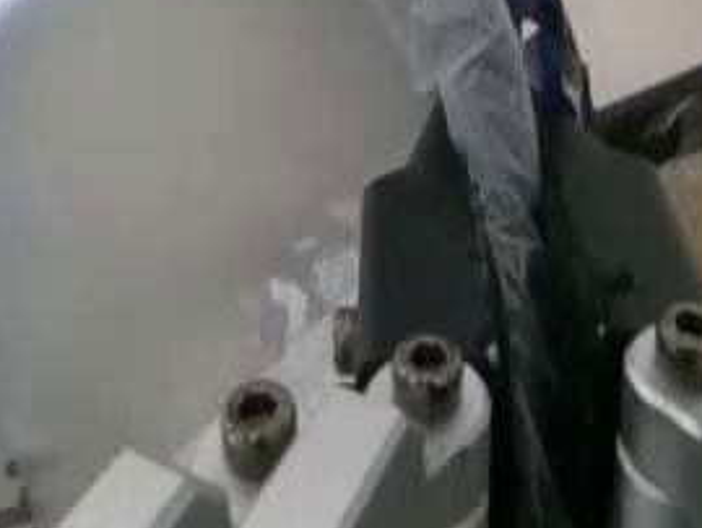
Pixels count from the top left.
Depth of the spot at 687,334 from the viewer in millimetres? Roughly is fine.
88 mm
depth of the spot at 154,347
Measure in millimetres. Roughly is fine.
166 mm
Looking at this photo, what's the depth of the spot at 695,84 in millimetres? Roughly is fine.
514 mm
Depth reading at the spot at 612,248 in millimetres? Roughly is fine.
98 mm
